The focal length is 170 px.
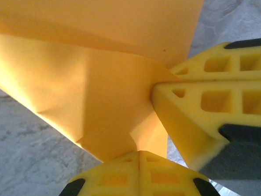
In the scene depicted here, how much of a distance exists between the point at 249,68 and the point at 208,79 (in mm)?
20

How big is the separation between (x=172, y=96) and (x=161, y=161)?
0.03 meters

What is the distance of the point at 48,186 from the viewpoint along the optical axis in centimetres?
6.9

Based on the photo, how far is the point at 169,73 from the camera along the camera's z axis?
0.07 metres

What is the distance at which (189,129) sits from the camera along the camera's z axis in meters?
0.06

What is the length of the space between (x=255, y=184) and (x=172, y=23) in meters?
0.07

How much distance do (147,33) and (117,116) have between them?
0.04m

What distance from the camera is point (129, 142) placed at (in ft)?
0.27

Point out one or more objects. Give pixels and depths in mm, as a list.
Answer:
- paper (93,91): 59 mm

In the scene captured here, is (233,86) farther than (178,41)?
No

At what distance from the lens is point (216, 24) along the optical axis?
100 mm

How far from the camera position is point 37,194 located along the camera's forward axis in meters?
0.07

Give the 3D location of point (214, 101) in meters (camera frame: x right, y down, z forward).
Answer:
(0.033, 0.001, 0.066)

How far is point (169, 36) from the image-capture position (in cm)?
7.9

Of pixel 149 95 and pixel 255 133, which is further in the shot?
pixel 149 95

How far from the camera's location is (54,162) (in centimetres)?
6.6

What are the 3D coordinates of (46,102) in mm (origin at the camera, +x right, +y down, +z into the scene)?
(-24, 1, 50)

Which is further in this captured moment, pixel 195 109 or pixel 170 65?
pixel 170 65
